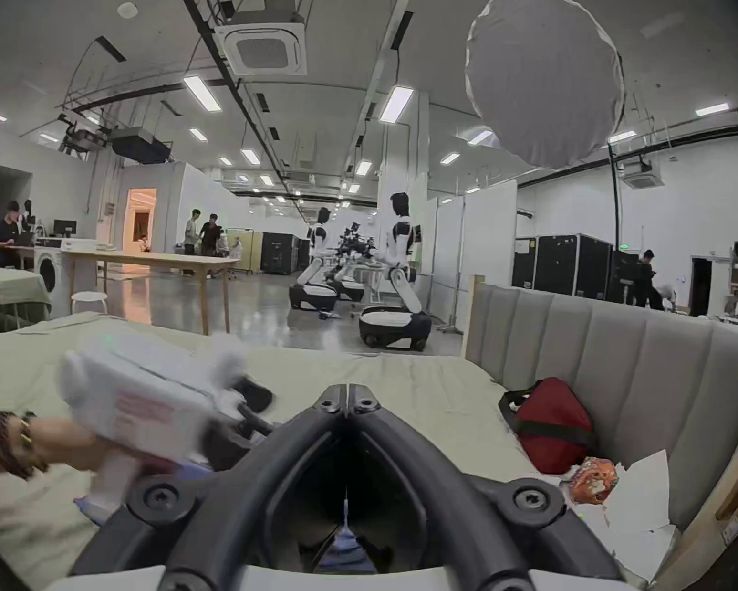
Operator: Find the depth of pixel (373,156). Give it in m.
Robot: The camera is 6.767 m from pixel (373,156).
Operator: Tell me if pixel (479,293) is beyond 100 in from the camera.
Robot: No
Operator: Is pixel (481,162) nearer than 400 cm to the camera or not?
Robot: No
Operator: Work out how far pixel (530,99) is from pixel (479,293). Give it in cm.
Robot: Around 88.1 cm.
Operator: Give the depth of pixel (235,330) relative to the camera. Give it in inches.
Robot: I'd estimate 104.8 in.
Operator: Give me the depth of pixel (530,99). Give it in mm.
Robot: 807 mm or so.
